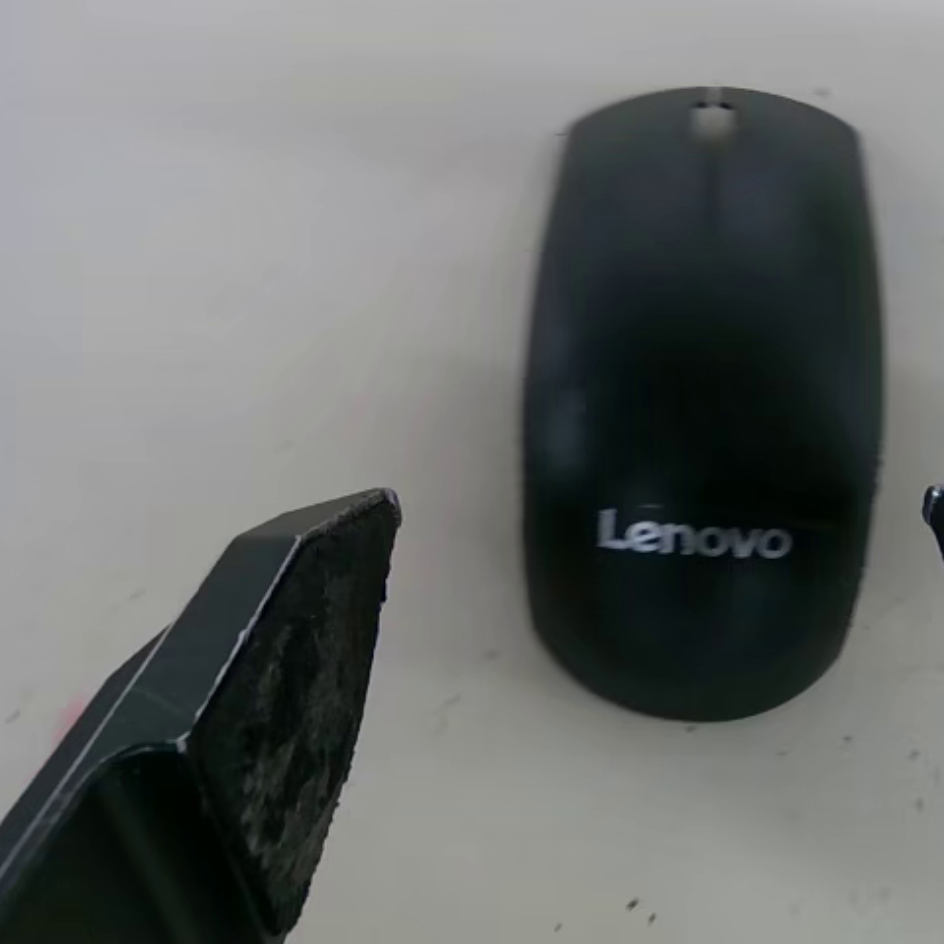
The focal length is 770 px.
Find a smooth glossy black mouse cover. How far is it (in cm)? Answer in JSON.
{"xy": [657, 451], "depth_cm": 10.8}
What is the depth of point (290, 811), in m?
0.065
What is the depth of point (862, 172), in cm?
13.4
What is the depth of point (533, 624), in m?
0.125
